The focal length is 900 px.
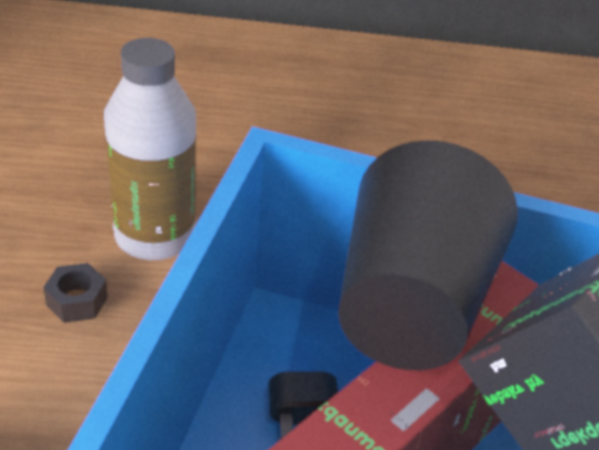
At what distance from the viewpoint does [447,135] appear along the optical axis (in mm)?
718

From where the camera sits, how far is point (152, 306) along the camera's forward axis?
15.91 inches

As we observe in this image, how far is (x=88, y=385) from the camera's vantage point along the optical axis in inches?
20.27

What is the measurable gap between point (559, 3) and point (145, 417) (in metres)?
0.63

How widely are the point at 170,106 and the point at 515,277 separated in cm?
21.8

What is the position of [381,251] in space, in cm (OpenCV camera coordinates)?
(3.6, 1.2, 39.8)

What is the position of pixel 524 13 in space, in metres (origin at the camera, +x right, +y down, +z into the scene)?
(0.218, -0.205, 0.871)

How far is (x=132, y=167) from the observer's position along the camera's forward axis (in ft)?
1.77

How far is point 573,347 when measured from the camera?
0.33 metres

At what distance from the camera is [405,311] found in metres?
0.40

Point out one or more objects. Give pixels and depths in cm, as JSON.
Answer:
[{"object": "bottle", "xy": [151, 154], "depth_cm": 53.2}, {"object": "cup", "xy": [424, 252], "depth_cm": 39.2}, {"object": "nut", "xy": [70, 282], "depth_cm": 56.1}]

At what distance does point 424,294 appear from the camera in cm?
38.7

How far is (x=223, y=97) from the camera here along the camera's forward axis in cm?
73.0
